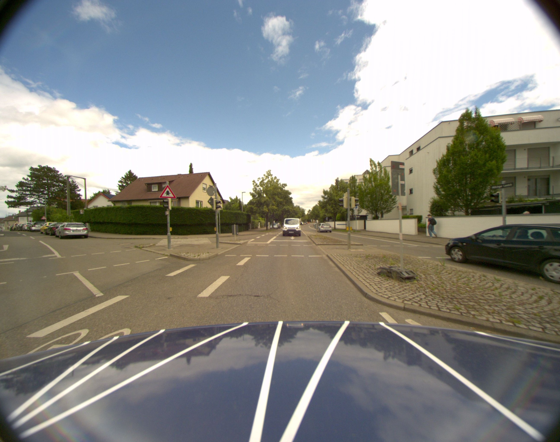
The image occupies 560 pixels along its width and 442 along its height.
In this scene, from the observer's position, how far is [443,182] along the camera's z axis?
1629 cm

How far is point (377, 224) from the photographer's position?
26209 mm

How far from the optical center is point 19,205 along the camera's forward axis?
54.1 m

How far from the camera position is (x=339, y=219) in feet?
166

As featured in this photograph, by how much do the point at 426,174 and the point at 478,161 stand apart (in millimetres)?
9998

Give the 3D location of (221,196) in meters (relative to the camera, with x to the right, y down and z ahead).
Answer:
(-10.82, -4.89, 36.02)

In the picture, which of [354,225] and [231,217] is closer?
[231,217]

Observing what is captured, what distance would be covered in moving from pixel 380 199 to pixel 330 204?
34.3 feet

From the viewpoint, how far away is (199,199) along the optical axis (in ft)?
97.5

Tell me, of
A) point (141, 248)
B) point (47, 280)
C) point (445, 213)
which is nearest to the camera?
point (47, 280)

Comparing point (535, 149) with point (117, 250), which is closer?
point (117, 250)

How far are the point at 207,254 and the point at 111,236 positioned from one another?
52.8 ft

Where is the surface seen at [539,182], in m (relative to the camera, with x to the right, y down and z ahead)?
(27.02, -4.31, 20.58)

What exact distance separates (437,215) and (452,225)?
16.6ft

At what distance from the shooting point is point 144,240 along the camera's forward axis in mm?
17733

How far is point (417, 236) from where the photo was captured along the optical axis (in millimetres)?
18295

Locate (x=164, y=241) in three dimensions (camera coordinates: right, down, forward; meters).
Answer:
(-10.11, 1.56, 17.10)

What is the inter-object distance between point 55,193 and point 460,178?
8681 centimetres

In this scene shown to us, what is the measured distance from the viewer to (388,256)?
8.97 m

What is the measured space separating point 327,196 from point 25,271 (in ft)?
112

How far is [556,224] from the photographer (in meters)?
9.14

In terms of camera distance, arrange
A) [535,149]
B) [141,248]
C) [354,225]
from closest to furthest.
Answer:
1. [141,248]
2. [535,149]
3. [354,225]

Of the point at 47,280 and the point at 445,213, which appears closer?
the point at 47,280
